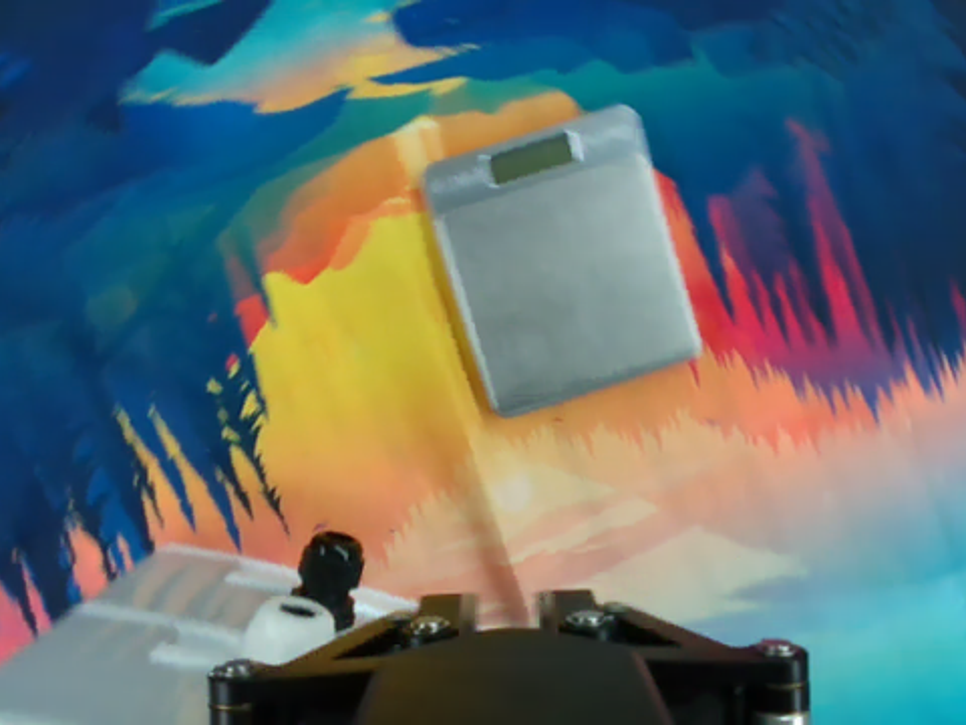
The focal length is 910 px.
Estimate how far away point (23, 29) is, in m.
0.437
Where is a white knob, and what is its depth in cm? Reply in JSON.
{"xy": [286, 625], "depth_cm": 28.3}
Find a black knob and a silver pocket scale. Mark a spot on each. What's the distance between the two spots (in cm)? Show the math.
Black knob: at (333, 564), depth ≈ 37.2 cm
Silver pocket scale: at (562, 260), depth ≈ 44.2 cm
Gap in the image plane ≈ 16.5 cm
Depth gap = 44.2 - 37.2 = 7.0 cm
Straight-line distance = √(gap in the image plane² + depth gap²) = √(16.5² + 7.0²) = 17.9 cm
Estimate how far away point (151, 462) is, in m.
0.450
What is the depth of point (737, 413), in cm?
46.7
